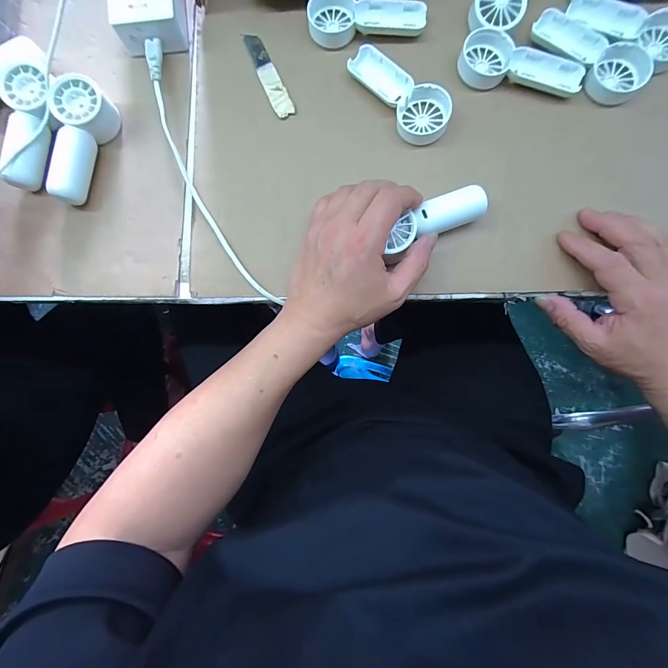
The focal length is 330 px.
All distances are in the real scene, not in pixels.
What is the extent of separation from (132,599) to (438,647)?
17.3 centimetres

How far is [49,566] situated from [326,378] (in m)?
0.334

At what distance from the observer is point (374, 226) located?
0.795 ft

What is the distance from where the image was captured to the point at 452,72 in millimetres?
314

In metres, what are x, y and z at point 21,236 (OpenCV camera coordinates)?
(-0.312, -0.097, 0.324)

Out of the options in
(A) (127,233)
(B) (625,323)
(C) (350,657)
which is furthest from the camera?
(A) (127,233)

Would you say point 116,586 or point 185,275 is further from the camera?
point 185,275

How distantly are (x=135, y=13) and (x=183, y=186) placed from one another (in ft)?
0.516

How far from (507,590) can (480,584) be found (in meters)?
0.014

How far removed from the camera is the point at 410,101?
310 millimetres

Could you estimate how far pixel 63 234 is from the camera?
0.320 meters

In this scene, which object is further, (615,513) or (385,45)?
(615,513)

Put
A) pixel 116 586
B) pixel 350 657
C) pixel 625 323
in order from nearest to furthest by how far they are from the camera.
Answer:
pixel 350 657 < pixel 116 586 < pixel 625 323

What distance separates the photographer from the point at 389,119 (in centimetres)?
30.9

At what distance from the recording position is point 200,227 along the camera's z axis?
313 mm

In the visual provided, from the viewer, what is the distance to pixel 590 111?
1.032 ft

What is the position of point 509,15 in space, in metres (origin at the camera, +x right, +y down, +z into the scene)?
(0.161, -0.294, 0.303)

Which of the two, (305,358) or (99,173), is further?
(99,173)

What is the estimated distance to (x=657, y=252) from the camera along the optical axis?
0.262m

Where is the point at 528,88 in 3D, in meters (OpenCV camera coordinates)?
(0.183, -0.232, 0.310)

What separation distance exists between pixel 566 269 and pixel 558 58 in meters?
0.193

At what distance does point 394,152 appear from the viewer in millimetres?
311

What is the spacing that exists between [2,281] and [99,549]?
0.904 ft
